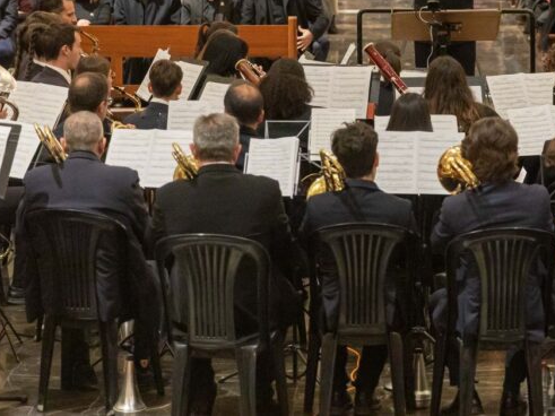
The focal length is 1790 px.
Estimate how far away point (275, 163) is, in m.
8.37
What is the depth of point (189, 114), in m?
9.48
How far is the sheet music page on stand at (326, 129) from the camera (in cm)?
919.5
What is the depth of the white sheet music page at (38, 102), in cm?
971.1
